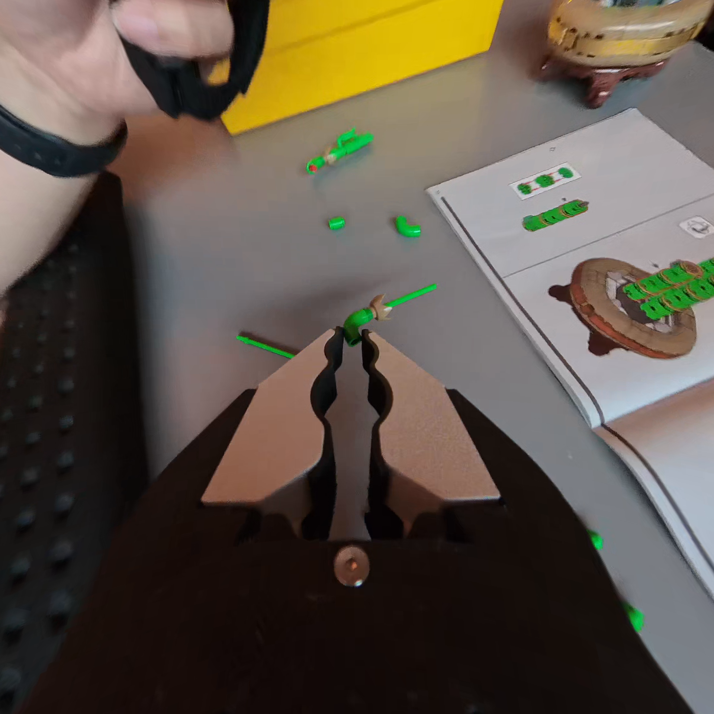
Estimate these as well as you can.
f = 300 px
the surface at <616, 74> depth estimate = 226 millimeters
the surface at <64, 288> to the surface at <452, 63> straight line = 389 millimeters
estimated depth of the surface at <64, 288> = 211 millimeters
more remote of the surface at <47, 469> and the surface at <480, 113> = the surface at <480, 113>
